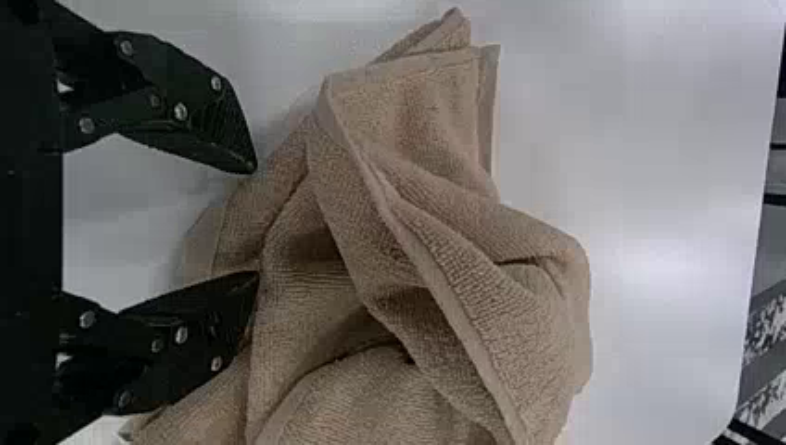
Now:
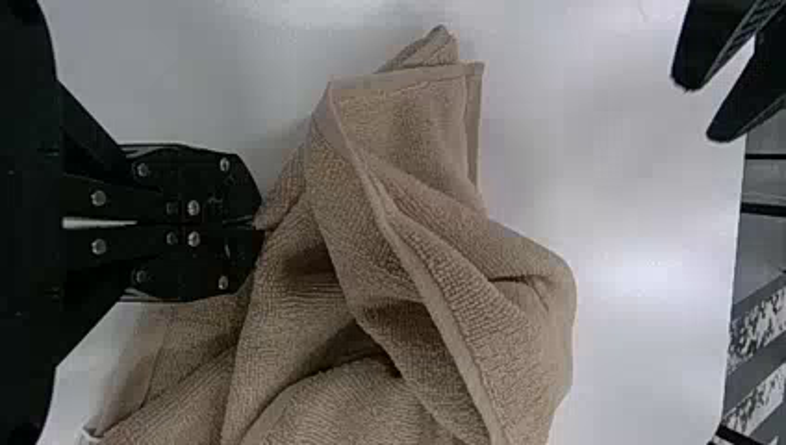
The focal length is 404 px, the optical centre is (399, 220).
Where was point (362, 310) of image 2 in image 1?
[372, 299]
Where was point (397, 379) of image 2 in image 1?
[411, 365]
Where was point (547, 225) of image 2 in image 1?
[564, 212]
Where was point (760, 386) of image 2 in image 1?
[775, 381]
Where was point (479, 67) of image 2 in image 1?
[494, 50]
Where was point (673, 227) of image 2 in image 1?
[694, 216]
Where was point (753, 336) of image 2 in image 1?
[769, 330]
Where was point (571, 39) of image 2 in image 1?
[595, 19]
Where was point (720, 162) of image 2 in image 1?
[746, 149]
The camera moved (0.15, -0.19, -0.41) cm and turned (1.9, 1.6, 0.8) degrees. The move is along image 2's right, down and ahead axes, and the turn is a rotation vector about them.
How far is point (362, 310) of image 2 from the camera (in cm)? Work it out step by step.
Match in image 1: (372, 299)
Lens distortion: small
With the camera's turn undone = (372, 299) rotated by (-1.9, -1.6, -0.8) degrees = (362, 314)
Parallax in y = 314 - 310 = 4 px, too small to triangulate
Depth by eye: about 17.8 cm
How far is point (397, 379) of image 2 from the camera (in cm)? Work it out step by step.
Match in image 1: (411, 365)
Lens distortion: small
With the camera's turn undone = (411, 365) rotated by (-1.9, -1.6, -0.8) degrees = (402, 380)
Parallax in x = 402 - 397 = 5 px, too small to triangulate
Depth by eye: about 18.9 cm
